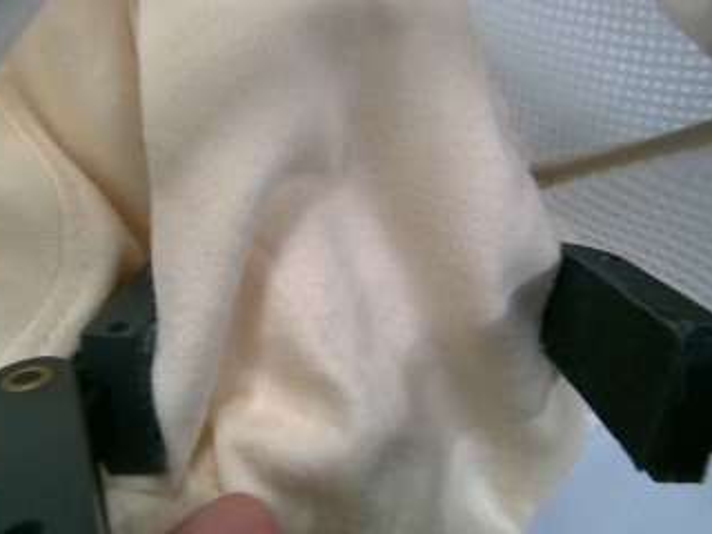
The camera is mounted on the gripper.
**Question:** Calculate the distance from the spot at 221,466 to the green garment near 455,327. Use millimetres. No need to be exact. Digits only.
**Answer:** Not found.

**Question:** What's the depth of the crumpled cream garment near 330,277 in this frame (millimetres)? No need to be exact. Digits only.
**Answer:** 76

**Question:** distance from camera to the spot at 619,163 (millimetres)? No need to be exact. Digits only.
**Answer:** 139

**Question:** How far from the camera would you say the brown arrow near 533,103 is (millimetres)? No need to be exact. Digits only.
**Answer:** Not in this picture.

